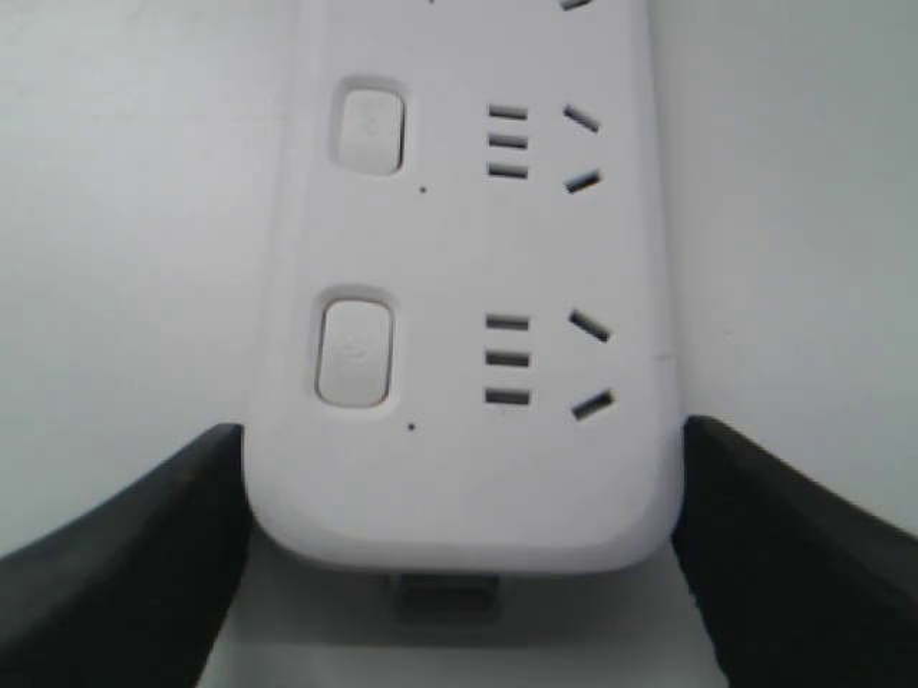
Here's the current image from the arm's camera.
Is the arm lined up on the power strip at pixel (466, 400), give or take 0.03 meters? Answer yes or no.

yes

